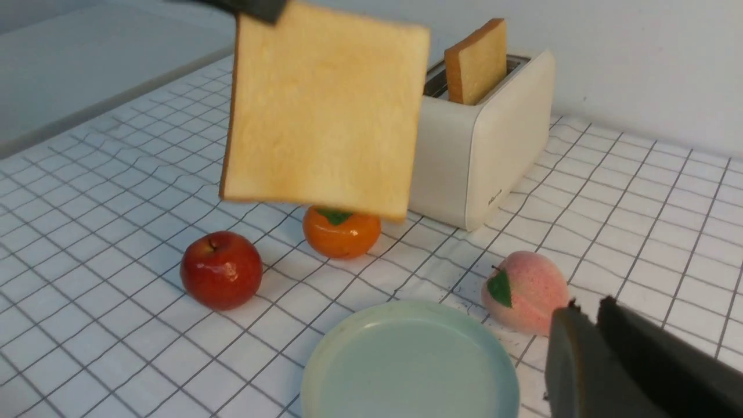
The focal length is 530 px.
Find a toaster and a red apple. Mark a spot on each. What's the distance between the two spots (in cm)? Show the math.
Toaster: pixel (480, 141), depth ≈ 51.9 cm
Red apple: pixel (220, 263), depth ≈ 50.8 cm
Offset in the image plane ≈ 27.9 cm
Depth offset = 51.9 − 50.8 = 1.1 cm
Straight-line distance = √(offset in the image plane² + depth offset²) = √(27.9² + 1.1²) = 27.9 cm
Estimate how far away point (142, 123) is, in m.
0.920
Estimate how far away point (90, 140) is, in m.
0.883
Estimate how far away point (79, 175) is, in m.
0.794
